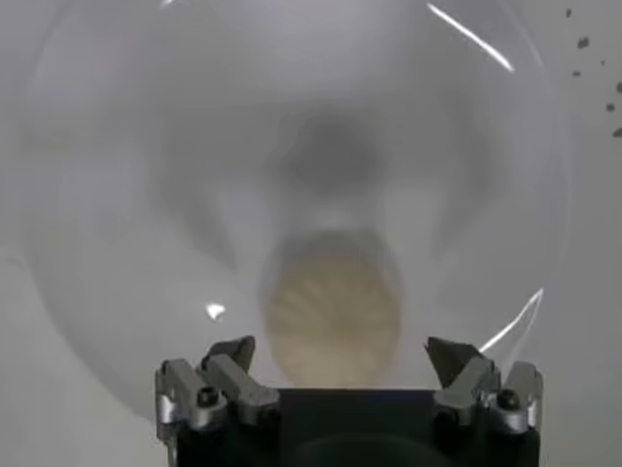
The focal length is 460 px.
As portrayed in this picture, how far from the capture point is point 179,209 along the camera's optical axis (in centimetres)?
27.8

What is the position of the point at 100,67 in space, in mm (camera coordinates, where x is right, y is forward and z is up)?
(-118, 261, 93)

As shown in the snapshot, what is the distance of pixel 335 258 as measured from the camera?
0.939ft

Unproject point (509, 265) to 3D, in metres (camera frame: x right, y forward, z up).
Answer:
(0.130, 0.296, -0.021)

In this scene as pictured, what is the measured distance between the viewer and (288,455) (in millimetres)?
132

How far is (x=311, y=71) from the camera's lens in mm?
281

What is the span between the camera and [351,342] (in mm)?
285

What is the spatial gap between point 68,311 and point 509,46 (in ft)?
0.995

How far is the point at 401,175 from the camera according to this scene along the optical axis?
0.950ft

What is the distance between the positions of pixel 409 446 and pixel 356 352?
15.0 cm

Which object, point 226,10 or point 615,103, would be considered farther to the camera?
point 615,103

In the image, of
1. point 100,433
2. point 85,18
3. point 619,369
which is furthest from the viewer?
point 619,369

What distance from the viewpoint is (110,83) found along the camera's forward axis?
264mm

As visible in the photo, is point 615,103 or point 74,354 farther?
point 615,103

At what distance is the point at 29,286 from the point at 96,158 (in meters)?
0.086

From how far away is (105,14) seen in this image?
25.5 centimetres

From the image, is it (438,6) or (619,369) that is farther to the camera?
(619,369)

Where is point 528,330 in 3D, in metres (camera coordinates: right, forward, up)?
(0.146, 0.303, -0.065)

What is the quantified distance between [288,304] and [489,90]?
0.183 metres

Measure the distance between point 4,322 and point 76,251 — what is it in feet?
0.204

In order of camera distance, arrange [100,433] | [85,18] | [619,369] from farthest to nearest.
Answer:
[619,369] → [100,433] → [85,18]

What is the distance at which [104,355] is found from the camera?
266 mm

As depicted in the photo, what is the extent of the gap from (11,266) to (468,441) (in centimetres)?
26.4
